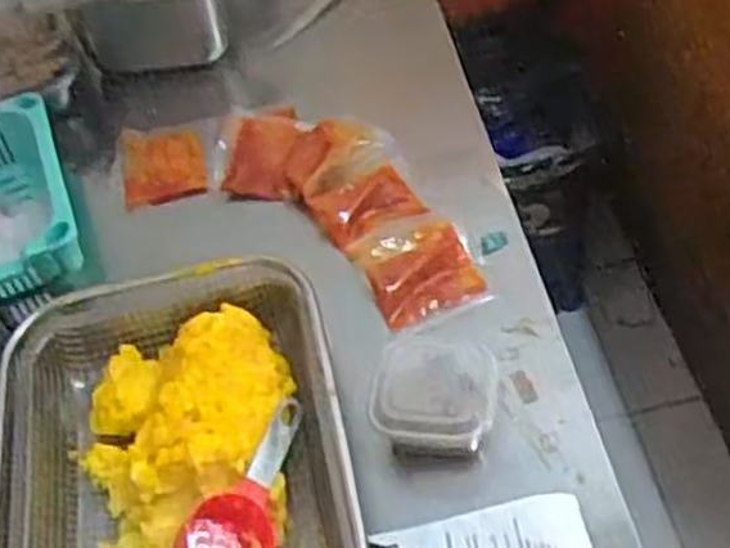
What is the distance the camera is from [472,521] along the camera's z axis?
1.983 feet

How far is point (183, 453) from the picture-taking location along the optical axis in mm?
601

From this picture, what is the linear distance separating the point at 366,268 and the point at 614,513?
0.237m

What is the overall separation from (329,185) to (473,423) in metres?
0.248

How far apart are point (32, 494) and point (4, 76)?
39.2 centimetres

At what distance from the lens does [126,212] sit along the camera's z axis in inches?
31.74

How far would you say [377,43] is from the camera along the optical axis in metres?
0.927

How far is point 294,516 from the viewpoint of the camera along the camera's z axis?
2.007 ft

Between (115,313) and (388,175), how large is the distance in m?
0.235

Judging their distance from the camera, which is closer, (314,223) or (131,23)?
(314,223)

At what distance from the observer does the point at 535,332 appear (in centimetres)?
68.1

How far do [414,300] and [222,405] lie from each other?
168mm

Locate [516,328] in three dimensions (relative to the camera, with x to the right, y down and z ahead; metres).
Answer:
(0.101, 0.036, 0.686)

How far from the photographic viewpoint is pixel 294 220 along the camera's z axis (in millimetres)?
777

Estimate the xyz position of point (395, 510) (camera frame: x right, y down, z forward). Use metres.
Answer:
(0.018, 0.139, 0.607)

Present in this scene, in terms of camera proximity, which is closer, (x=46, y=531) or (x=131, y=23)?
(x=46, y=531)

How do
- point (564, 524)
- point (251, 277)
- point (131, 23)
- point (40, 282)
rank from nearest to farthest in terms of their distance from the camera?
point (564, 524), point (251, 277), point (40, 282), point (131, 23)

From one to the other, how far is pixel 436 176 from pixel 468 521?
28.9 centimetres

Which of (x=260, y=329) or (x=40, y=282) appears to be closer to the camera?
(x=260, y=329)

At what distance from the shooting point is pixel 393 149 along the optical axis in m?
0.787

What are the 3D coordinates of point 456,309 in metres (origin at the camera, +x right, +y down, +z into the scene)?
(0.063, 0.024, 0.700)

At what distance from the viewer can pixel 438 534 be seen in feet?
1.975

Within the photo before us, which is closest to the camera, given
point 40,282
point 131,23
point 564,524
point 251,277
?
point 564,524
